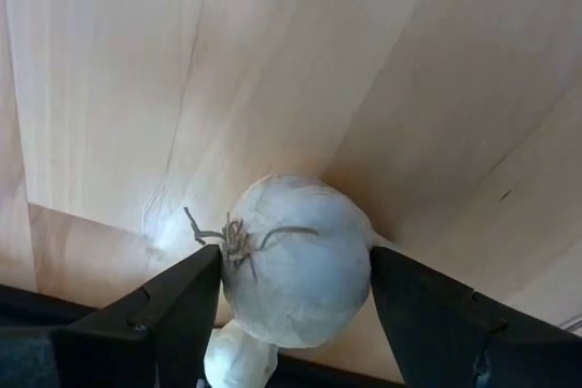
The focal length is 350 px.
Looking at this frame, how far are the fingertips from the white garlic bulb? roughly 0.019 m
